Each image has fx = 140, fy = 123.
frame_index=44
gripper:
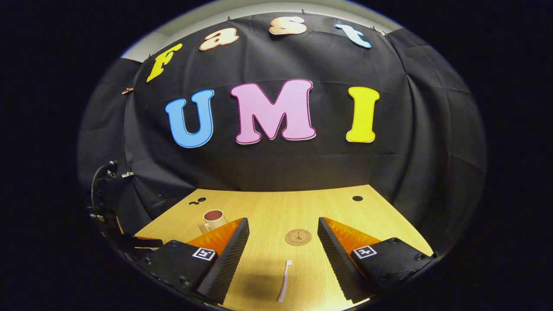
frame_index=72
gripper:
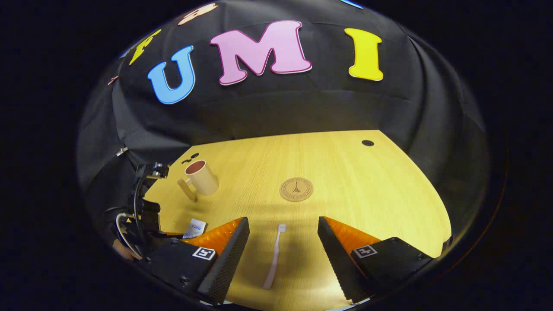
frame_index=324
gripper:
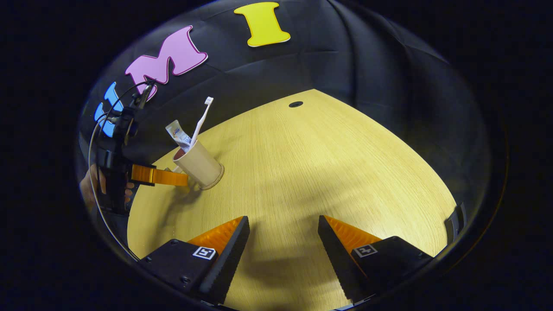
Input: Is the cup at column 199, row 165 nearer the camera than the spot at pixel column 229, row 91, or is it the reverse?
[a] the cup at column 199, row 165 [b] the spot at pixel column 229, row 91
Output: [a] the cup at column 199, row 165
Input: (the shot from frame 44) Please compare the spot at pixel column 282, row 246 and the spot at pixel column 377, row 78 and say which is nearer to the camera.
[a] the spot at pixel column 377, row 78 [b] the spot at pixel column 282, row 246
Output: [b] the spot at pixel column 282, row 246
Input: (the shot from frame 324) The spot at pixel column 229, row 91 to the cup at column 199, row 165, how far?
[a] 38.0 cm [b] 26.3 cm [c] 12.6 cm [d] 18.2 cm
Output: [a] 38.0 cm
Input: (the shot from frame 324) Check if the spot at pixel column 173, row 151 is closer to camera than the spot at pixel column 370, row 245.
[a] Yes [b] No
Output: [b] No
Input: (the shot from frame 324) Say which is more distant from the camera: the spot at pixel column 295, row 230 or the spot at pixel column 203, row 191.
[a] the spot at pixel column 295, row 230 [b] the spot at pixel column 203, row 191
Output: [b] the spot at pixel column 203, row 191
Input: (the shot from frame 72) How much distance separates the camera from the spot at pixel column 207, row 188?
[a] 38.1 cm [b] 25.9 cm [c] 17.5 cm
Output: [a] 38.1 cm
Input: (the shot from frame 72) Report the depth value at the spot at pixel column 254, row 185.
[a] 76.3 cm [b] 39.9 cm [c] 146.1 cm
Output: [b] 39.9 cm
